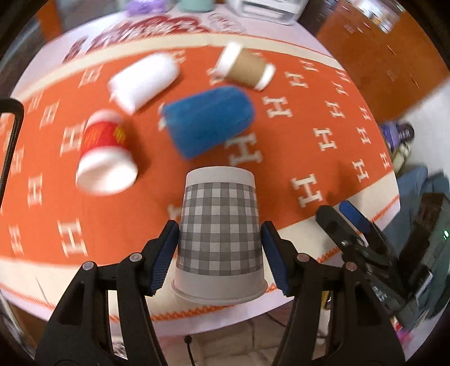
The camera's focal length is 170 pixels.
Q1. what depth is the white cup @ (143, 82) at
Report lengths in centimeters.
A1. 19.0 centimeters

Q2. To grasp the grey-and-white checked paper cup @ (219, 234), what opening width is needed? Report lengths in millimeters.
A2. 55 millimeters

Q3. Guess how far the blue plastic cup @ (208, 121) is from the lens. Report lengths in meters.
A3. 0.178 meters

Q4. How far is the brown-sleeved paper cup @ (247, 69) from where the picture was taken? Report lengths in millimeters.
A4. 229 millimeters

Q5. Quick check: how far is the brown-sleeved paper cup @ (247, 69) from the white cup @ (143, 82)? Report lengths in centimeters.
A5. 15.5 centimeters

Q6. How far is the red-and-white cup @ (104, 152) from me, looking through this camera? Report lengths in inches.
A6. 5.5 inches

